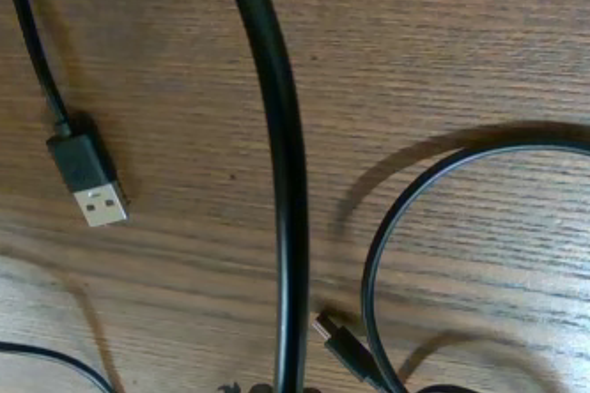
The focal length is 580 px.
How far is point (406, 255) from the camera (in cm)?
16.1
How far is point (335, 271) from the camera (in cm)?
16.9
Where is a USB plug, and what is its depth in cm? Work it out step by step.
Position in the image: (80, 158)
Edge pixels: (68, 186), (113, 165)
Size in pixels = √((113 - 68)² + (186 - 165)²) = 50 px
Real size ≈ 1.4 cm
Depth = focal length · real size / size in pixels = 580 · 1.4 / 50 = 16.2 cm
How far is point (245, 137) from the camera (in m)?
0.15
